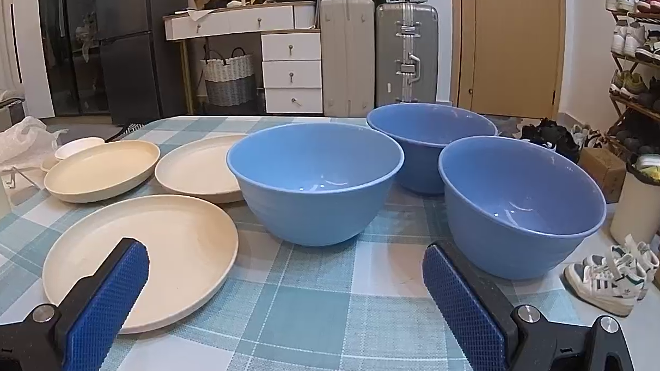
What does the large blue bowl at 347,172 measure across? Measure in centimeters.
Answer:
Roughly 14 centimeters.
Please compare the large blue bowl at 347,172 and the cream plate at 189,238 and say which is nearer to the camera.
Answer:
The cream plate.
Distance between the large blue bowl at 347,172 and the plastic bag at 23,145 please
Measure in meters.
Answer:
~0.97 meters
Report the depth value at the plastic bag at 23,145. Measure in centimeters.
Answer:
Looks like 80 centimeters.
